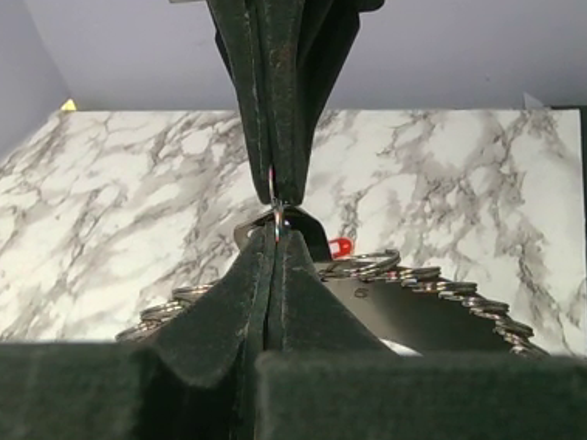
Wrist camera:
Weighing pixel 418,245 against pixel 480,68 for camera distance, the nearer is pixel 418,245.
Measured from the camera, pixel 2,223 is 27.4 inches away.
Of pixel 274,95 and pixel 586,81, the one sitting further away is pixel 586,81.
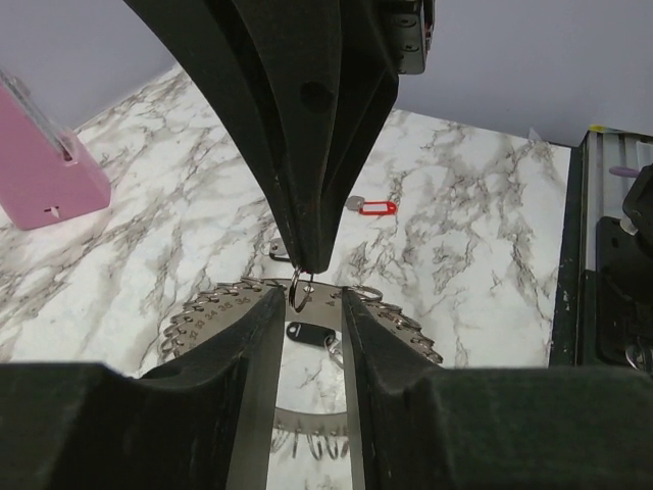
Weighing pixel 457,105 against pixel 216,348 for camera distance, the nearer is pixel 216,348.
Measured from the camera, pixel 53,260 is 17.6 inches away.
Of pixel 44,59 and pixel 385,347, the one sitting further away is pixel 44,59.
